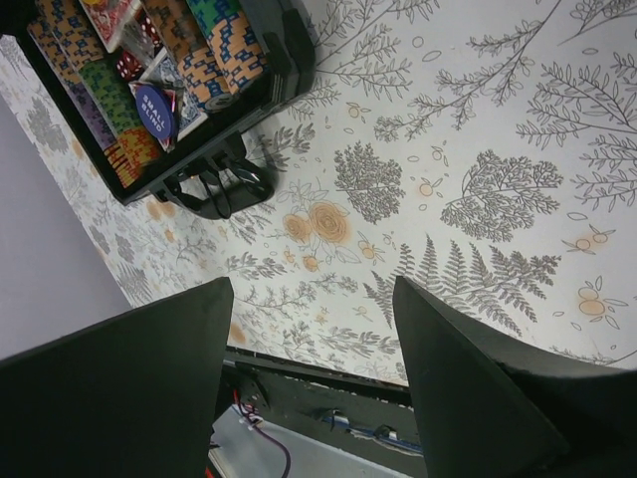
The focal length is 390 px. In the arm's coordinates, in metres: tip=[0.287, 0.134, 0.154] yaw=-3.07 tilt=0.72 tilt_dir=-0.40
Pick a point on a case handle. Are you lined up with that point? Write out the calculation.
Case handle: at (219, 189)
Spot straight below the gripper: (452, 167)
Offset right in the image: about -0.208 m
Offset up in the image: about -0.067 m
Image right, in the arm's axes = (cos(yaw), sin(yaw)) = (cos(-3.07), sin(-3.07)) = (-0.997, -0.072)
Image up, in the arm's axes = (-sin(yaw), cos(yaw)) = (0.072, -0.997)
Move = offset right * image right + offset up * image up = -0.208 * (-0.997, -0.072) + (-0.067) * (0.072, -0.997) = (0.203, 0.082) m
Goal = tip + move = (0.287, 0.134) + (0.203, 0.082) = (0.490, 0.216) m
Length of the move = sqrt(0.203^2 + 0.082^2) = 0.219 m
Lined up (within 0.02 m)? 0.219 >= 0.02, so no
